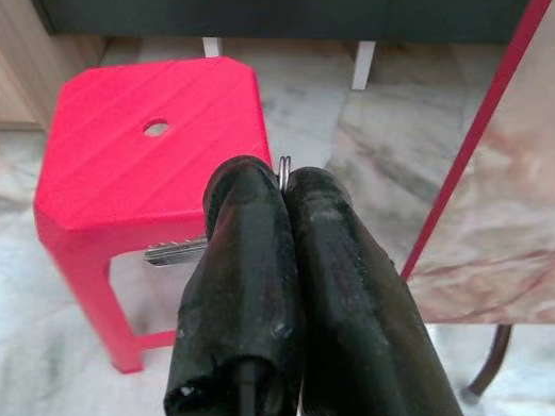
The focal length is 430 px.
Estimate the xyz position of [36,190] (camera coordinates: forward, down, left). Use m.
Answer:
(0.447, -0.018, 0.256)

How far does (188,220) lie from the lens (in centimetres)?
43.5

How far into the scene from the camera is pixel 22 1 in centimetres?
82.8

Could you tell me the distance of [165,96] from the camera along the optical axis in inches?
20.40

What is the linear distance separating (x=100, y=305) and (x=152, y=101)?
268mm

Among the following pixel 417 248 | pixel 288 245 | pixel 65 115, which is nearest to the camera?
pixel 288 245

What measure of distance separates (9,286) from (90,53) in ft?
1.998

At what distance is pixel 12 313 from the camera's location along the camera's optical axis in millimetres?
800

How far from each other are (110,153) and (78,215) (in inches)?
3.16

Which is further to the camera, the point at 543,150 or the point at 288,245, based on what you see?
the point at 543,150

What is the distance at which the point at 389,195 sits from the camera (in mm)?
941

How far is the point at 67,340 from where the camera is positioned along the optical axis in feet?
2.539

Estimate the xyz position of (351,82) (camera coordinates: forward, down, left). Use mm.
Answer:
(1139, -338, -198)

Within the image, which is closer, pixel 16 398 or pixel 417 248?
pixel 417 248

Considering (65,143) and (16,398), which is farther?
(16,398)

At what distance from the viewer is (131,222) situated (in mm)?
427

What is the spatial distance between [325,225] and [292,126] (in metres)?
1.011

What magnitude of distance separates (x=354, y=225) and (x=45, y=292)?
89.3cm

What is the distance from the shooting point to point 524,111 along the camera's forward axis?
0.273 meters

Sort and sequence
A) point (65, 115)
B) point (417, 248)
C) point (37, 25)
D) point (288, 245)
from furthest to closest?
point (37, 25)
point (65, 115)
point (417, 248)
point (288, 245)

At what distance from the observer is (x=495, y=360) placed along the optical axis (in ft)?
2.149

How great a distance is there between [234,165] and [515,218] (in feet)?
1.161

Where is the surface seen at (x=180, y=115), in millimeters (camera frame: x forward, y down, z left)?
(500, -110, 115)
